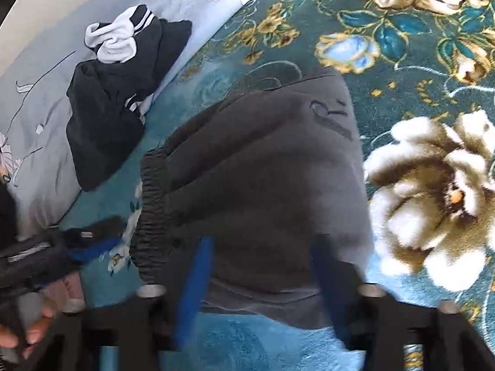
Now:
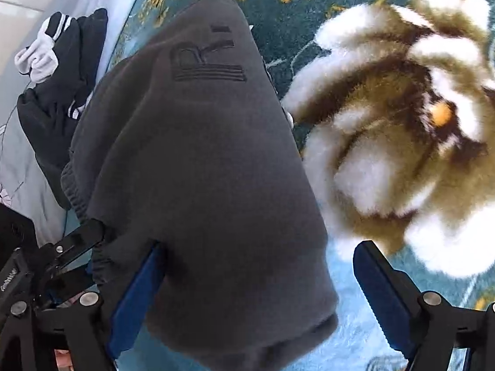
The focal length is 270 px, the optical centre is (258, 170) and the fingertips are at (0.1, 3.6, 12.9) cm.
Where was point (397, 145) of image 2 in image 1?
[429, 210]
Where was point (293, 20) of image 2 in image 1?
[379, 112]
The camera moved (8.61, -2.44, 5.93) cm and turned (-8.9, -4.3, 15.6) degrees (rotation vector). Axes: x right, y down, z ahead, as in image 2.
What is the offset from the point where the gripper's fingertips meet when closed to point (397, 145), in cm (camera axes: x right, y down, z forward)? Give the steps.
Same point in image 1: (429, 210)
Lens distortion: too large to triangulate
Estimated depth ≈ 11.6 cm
Right of the camera ≈ 6.6 cm
Down from the camera ≈ -1.2 cm
Offset = (right, down, depth) - fingertips = (6.6, -1.2, 11.6) - (0.1, 3.6, 12.9) = (6.5, -4.8, -1.3) cm
Is that point where the fingertips would close? no
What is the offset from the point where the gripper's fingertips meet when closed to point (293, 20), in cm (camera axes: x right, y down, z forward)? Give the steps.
Same point in image 1: (379, 112)
Lens distortion: too large to triangulate
Estimated depth ≈ 15.7 cm
Right of the camera ≈ 2.3 cm
Down from the camera ≈ -9.9 cm
Offset = (right, down, depth) - fingertips = (2.3, -9.9, 15.7) - (0.1, 3.6, 12.9) = (2.2, -13.5, 2.8) cm
Is that point where the fingertips would close? no
